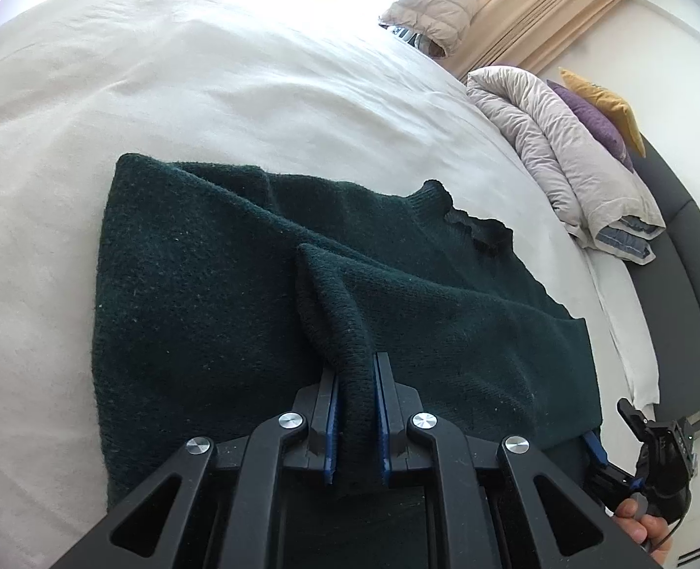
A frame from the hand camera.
Seen from the camera, the dark green knitted sweater at x=208, y=282 lies at a depth of 105 mm.
The photo places the folded sleeve cuff at x=346, y=341 at a depth of 109 mm.
The depth of the point at x=413, y=62 is 724 mm.
The range from the camera to the white bed at x=169, y=90 is 149 mm.
Relative to the camera, the folded grey duvet at x=552, y=134 sits at a depth of 793 mm.
